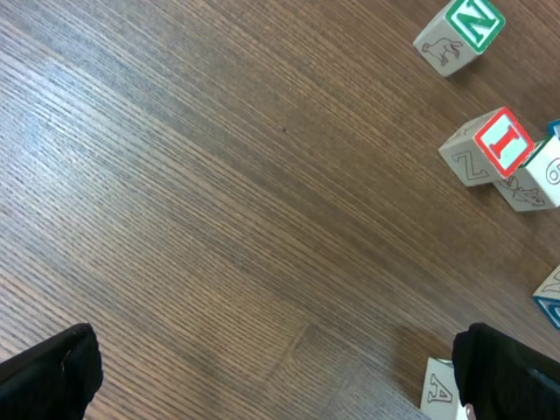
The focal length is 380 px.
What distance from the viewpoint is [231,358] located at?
0.191 meters

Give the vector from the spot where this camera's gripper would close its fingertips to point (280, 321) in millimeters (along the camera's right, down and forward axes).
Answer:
(1, 24, 102)

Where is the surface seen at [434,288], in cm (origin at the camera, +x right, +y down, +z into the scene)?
(9.0, 4.6, 21.8)

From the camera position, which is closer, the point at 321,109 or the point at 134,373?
the point at 134,373

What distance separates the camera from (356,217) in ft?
0.695

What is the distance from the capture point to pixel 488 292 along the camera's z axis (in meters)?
0.226

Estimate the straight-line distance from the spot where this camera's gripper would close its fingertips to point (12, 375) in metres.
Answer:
0.055

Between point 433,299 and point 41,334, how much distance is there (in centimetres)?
20.4

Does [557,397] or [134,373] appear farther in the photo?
[134,373]

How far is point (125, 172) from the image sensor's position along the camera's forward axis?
188 millimetres

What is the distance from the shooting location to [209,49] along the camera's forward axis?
0.663ft

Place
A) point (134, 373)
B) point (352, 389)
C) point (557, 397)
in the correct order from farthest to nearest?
point (352, 389) > point (134, 373) > point (557, 397)

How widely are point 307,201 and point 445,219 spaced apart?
8.6 centimetres

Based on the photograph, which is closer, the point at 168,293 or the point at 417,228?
the point at 168,293

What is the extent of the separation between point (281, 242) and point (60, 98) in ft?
0.429

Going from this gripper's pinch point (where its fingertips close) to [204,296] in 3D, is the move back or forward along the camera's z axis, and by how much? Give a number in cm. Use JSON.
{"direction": "forward", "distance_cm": 9.5}

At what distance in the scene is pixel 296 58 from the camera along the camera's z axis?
0.213 metres

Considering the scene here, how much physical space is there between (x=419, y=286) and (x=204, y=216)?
0.127 meters

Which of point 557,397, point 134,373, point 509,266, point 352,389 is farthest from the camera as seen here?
point 509,266

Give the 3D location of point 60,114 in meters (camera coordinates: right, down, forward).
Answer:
(-0.107, -0.046, 0.183)

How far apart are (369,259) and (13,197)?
0.593 feet

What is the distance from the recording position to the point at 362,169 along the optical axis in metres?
0.215

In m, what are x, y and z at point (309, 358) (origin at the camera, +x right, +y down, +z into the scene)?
(0.016, 0.079, 0.199)

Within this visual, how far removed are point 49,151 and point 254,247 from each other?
0.110 metres

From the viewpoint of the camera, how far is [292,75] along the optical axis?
21.1 centimetres

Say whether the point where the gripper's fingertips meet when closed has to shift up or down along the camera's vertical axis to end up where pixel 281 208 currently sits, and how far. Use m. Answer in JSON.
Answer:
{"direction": "up", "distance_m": 0.035}

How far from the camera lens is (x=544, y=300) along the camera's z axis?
22.5 centimetres
